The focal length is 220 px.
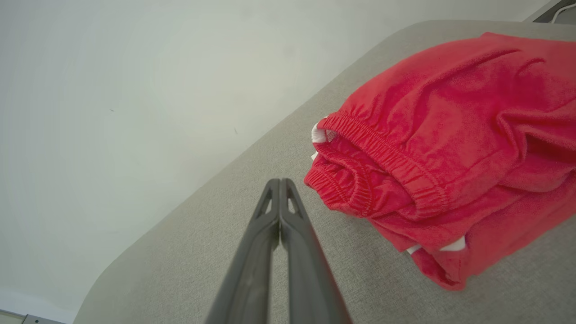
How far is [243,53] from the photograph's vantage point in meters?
0.474

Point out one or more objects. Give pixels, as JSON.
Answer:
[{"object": "garment", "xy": [449, 135]}]

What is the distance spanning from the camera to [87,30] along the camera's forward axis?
40.5 centimetres

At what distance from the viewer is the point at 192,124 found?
1.764 ft

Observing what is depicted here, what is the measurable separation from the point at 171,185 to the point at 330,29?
0.564 meters

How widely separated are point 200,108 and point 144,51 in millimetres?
153

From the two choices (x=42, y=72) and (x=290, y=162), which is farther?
(x=42, y=72)

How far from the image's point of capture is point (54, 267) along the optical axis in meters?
0.686

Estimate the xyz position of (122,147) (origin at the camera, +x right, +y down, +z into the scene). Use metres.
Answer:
(-0.400, -0.034, 0.535)

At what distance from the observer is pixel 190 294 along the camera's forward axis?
0.247 m

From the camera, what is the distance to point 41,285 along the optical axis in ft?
2.347

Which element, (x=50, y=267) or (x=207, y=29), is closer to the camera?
(x=207, y=29)

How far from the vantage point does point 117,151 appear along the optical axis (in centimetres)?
53.7

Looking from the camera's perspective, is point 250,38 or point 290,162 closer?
point 290,162

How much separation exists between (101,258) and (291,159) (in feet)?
2.576

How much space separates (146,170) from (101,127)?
14.2cm

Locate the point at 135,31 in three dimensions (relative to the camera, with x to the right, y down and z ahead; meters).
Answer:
(-0.293, -0.255, 0.420)

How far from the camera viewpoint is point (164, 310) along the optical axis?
0.824 feet
